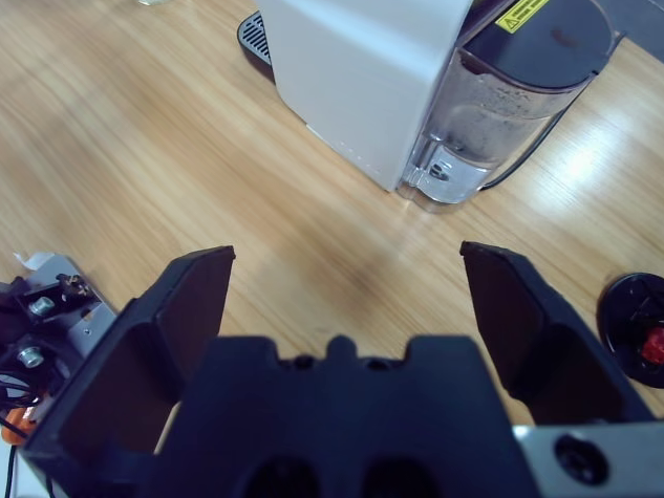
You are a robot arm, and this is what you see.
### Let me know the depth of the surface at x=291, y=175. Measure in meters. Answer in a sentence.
The surface at x=291, y=175 lies at roughly 0.338 m from the camera.

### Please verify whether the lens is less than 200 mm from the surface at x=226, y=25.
Nope

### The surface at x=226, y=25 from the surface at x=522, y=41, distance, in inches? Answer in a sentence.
The straight-line distance between the surface at x=226, y=25 and the surface at x=522, y=41 is 14.6 in.

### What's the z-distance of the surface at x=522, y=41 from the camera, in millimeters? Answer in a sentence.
The surface at x=522, y=41 has a depth from the camera of 176 mm.

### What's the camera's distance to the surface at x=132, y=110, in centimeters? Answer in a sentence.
The camera sees the surface at x=132, y=110 at a depth of 36.2 cm.

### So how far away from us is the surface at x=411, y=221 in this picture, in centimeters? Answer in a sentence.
In camera coordinates, the surface at x=411, y=221 has a depth of 32.2 cm.

